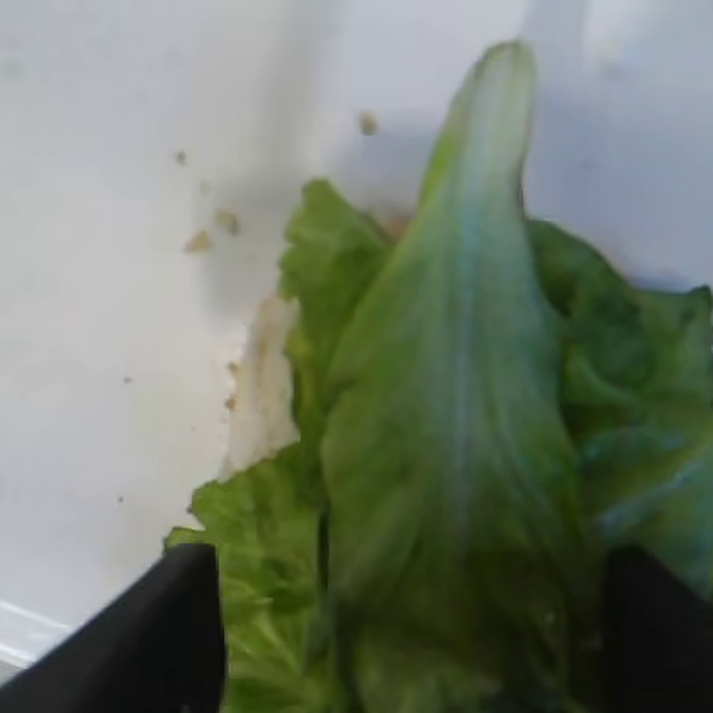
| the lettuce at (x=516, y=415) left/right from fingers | right by 14 mm |
